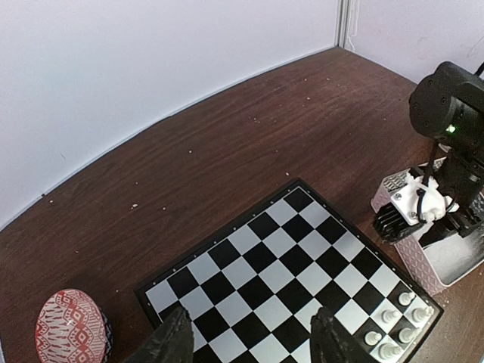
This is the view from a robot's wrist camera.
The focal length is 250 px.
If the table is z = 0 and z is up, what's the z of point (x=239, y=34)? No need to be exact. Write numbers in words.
Eleven centimetres
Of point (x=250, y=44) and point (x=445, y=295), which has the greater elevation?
Point (x=250, y=44)
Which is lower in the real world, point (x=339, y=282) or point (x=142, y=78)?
Point (x=339, y=282)
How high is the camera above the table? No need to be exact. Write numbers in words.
Thirty-one centimetres
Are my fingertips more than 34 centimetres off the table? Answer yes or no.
No
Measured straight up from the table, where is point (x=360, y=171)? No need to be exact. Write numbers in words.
Zero centimetres
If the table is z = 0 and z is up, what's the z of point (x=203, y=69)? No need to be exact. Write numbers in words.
Six centimetres
